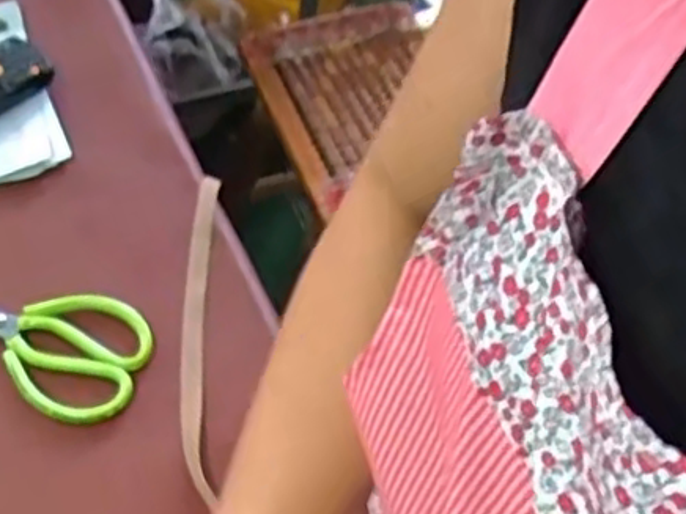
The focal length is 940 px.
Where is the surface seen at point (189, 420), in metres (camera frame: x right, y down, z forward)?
(-0.111, 0.118, 0.675)

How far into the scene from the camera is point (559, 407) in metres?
0.225

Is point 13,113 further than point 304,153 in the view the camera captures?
No

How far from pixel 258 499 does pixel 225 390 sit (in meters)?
0.300

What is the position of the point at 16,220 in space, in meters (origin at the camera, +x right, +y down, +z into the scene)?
(-0.280, -0.031, 0.780)

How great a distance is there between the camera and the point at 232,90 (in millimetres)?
1742

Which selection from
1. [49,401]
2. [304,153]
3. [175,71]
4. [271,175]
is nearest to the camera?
[49,401]

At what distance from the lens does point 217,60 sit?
5.908 feet

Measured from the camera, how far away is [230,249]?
77.6 cm

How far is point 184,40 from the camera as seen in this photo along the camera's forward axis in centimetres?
181.1

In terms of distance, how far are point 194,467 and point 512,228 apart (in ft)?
1.528

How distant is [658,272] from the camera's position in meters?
0.215

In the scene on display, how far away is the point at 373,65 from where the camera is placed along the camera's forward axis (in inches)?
48.26

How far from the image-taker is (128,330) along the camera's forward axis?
0.720 metres

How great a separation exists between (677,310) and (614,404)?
0.105ft

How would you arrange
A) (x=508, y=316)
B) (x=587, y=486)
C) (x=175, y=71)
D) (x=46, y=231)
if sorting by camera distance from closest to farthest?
(x=587, y=486) → (x=508, y=316) → (x=46, y=231) → (x=175, y=71)

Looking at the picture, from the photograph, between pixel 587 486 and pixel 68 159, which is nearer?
pixel 587 486

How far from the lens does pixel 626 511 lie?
19.8 cm

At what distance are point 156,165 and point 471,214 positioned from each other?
0.592m

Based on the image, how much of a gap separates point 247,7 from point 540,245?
5.706 ft

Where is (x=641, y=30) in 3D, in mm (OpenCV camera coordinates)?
(65, -50, 216)

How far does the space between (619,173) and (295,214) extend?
1316 mm

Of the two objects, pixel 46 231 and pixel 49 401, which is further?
pixel 46 231
